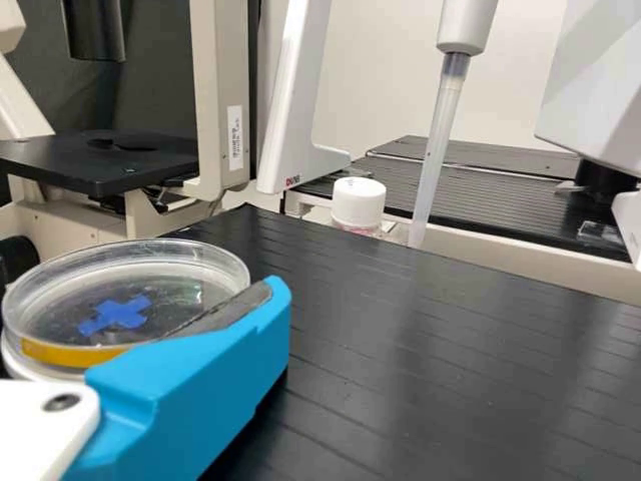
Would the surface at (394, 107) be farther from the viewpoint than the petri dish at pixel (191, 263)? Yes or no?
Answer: yes
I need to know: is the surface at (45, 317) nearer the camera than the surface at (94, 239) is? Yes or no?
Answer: yes
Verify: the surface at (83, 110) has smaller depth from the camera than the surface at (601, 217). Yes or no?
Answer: no
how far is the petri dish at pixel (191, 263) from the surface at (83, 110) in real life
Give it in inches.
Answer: 24.4
